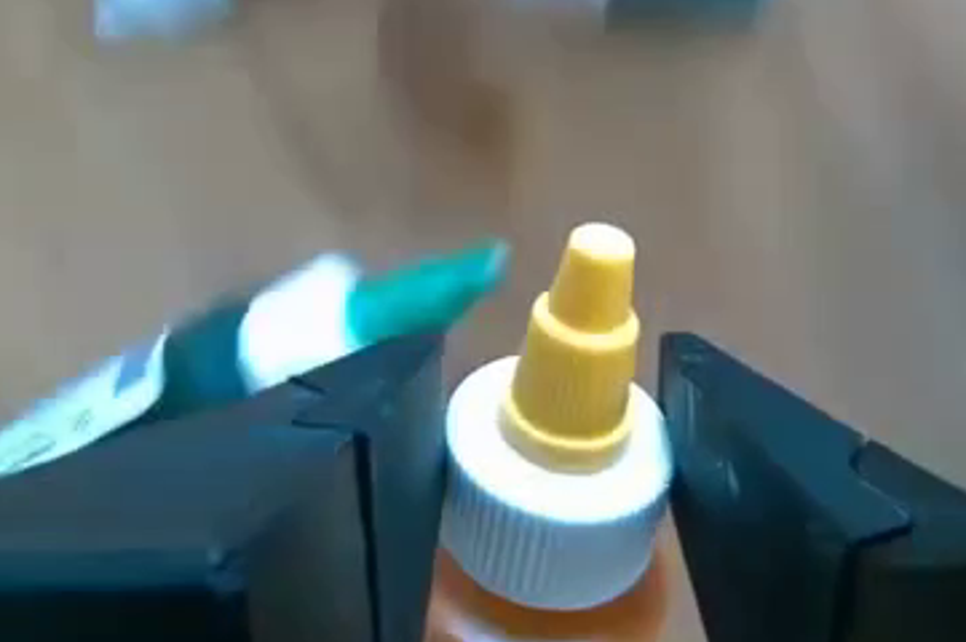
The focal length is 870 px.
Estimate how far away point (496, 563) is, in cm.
9.1
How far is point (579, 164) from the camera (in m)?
0.16
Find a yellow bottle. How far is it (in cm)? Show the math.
Location: (549, 573)
Edge pixels: (448, 454), (669, 477)
Apparent size = sqrt((669 - 448)^2 + (477 - 454)^2) = 222 px
Physical size ≈ 2.4 cm
Distance = focal length * physical size / apparent size = 870 * 2.4 / 222 = 9.4 cm
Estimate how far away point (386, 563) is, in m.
0.07
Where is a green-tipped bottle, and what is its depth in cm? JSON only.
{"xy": [322, 311], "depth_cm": 13.5}
